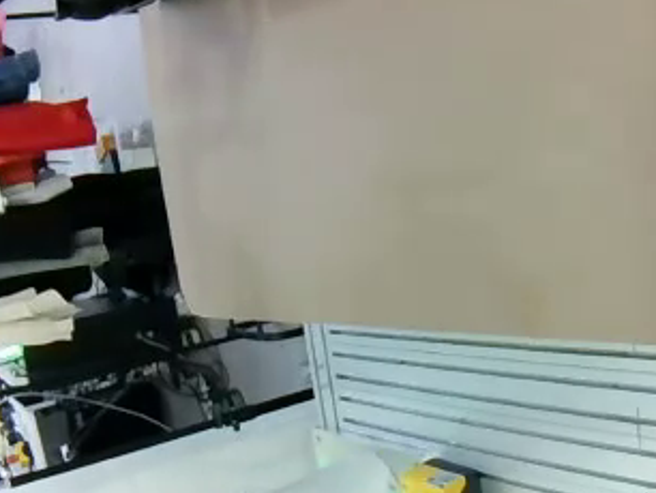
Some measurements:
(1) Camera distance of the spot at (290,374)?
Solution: approximately 263 cm
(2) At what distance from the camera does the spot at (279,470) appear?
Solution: approximately 118 cm
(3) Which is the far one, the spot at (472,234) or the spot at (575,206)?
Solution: the spot at (472,234)
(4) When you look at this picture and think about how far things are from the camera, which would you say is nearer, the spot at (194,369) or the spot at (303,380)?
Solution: the spot at (303,380)
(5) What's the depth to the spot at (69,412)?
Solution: approximately 333 cm
